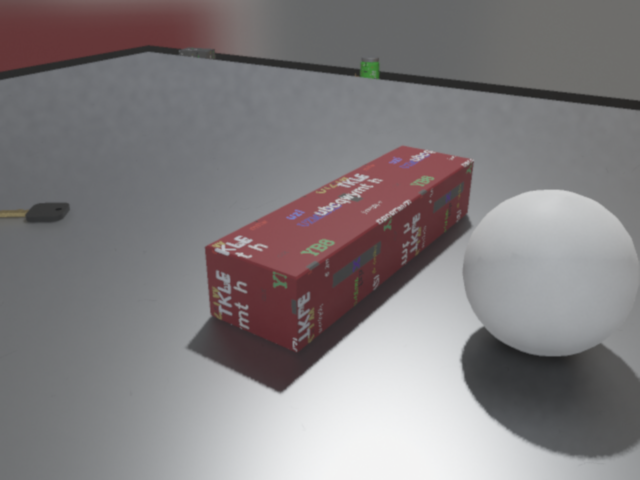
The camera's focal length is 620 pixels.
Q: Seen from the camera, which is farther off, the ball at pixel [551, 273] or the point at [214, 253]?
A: The point at [214, 253]
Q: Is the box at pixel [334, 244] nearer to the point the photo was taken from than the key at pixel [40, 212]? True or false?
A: True
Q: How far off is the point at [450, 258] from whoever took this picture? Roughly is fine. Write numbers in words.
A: Thirty-three centimetres
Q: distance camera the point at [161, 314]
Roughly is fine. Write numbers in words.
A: Twenty-eight centimetres
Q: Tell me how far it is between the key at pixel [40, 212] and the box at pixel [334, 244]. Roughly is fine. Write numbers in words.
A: Twenty-one centimetres
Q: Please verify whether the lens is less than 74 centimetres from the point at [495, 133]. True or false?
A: True
